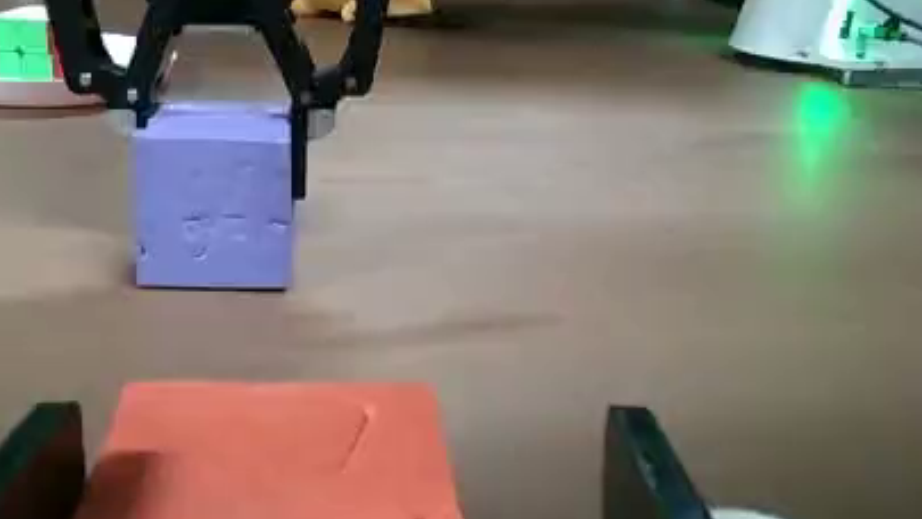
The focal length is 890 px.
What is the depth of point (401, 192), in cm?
46.7
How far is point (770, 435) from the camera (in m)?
0.270
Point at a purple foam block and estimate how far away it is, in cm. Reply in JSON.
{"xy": [212, 199], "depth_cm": 33.4}
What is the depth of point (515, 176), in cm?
50.5
